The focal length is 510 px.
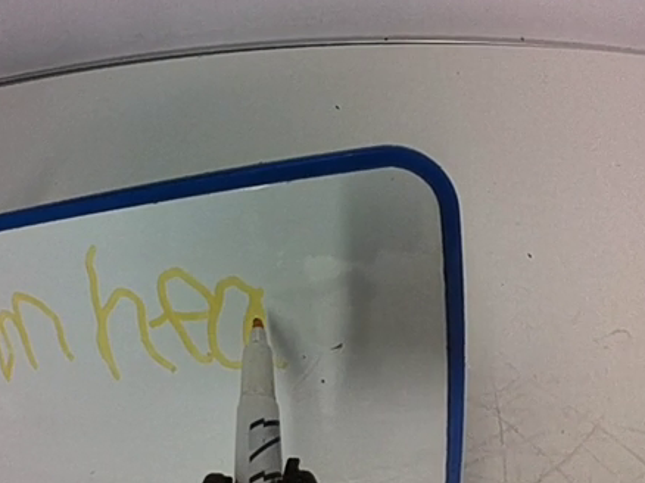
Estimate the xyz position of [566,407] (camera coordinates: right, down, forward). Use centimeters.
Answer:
(15.1, 10.0, 27.7)

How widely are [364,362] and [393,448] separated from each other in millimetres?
42

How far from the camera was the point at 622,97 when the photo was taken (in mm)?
417

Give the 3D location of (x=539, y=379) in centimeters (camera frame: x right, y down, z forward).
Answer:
(13.7, 8.4, 29.0)

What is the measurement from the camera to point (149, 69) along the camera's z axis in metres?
0.541

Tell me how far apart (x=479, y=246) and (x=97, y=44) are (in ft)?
1.749

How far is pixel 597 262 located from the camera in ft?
1.078

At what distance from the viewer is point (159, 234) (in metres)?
0.155

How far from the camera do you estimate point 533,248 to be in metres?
0.343

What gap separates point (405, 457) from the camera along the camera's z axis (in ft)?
0.600

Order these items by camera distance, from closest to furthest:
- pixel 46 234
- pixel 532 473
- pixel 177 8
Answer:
pixel 46 234 < pixel 532 473 < pixel 177 8

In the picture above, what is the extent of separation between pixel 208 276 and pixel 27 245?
69 millimetres

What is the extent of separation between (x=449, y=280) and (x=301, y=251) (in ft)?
0.154

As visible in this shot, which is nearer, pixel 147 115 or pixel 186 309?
pixel 186 309

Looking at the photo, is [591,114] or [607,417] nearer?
[607,417]

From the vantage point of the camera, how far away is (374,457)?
7.23 inches

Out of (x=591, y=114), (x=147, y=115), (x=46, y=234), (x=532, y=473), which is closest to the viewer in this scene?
(x=46, y=234)

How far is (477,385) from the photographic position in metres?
0.295

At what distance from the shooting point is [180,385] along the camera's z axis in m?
0.176

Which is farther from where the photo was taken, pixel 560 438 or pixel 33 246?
pixel 560 438

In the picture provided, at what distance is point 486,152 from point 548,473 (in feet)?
0.819

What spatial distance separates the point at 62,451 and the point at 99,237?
0.114 metres

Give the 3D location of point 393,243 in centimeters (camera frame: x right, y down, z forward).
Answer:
(2.1, 0.1, 15.2)
